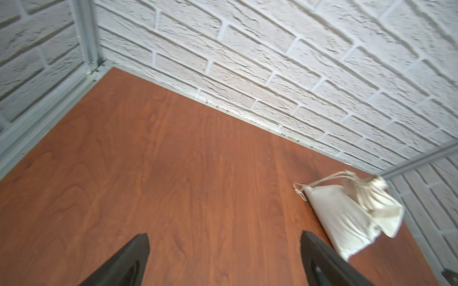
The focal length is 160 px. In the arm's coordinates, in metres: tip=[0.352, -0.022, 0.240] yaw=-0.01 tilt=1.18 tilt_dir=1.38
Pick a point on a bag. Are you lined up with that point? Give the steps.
Bag: pixel (347, 217)
Going straight down, the gripper lands at: (171, 267)
Error right in the image ≈ 0.379 m
Error up in the image ≈ 0.095 m
Image right, in the arm's axes = (cos(yaw), sin(yaw)) = (cos(-0.01), sin(-0.01)) = (1.000, -0.010)
Image up, in the arm's axes = (-sin(yaw), cos(yaw)) = (0.010, 1.000)
Move = error right × image right + error up × image up = 0.379 × (1.000, -0.010) + 0.095 × (0.010, 1.000) = (0.380, 0.091) m
Target = tip + move = (0.352, -0.022) + (0.380, 0.091) = (0.732, 0.069) m
Distance to move = √(0.380² + 0.091²) = 0.391 m
Lined up (within 0.02 m)? 0.391 ≥ 0.02, so no
